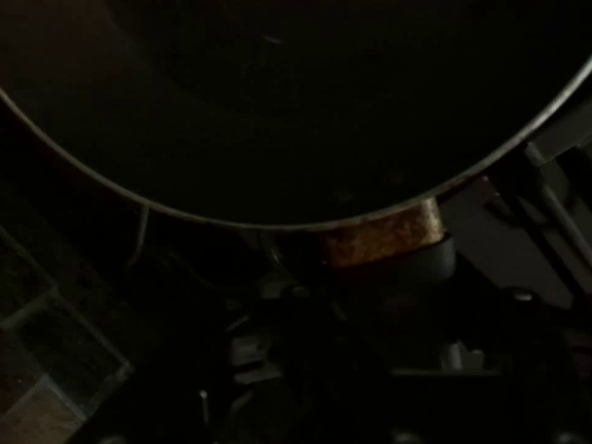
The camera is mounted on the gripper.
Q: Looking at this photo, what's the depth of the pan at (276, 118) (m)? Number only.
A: 0.156
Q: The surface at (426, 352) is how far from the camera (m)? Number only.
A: 0.139
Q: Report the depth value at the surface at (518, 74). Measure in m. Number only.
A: 0.123
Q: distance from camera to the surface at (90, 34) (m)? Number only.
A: 0.149
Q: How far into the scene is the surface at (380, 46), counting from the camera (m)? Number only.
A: 0.149
